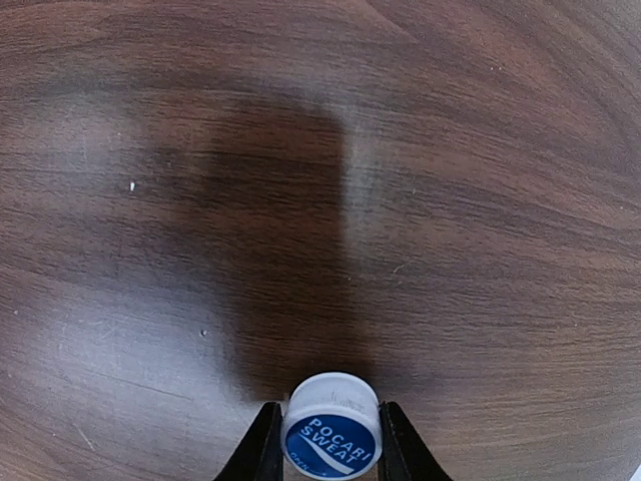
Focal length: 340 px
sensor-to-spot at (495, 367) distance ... 10.7 centimeters
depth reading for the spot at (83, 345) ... 9.0 centimeters
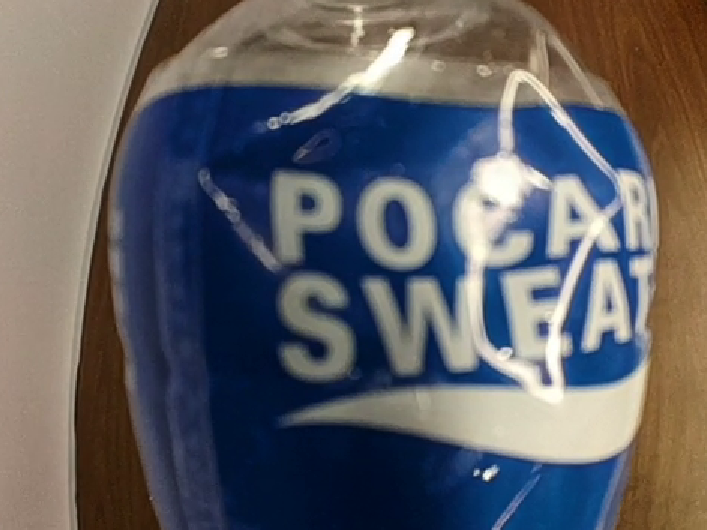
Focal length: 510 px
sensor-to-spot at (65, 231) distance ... 55.7 centimeters
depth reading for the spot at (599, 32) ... 39.0 centimeters
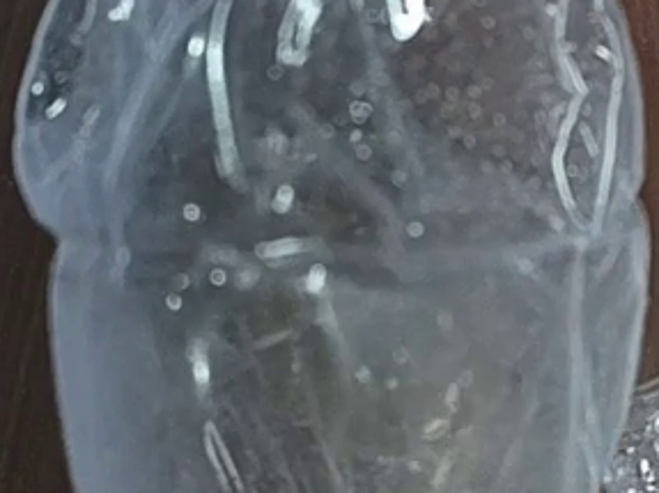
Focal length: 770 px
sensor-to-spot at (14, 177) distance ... 48.8 centimeters
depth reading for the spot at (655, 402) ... 27.9 centimeters
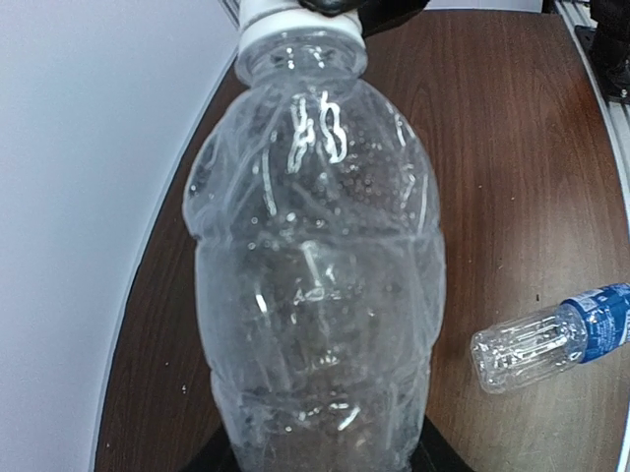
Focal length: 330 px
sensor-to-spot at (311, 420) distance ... 5.3 centimeters
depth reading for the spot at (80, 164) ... 40.2 centimeters
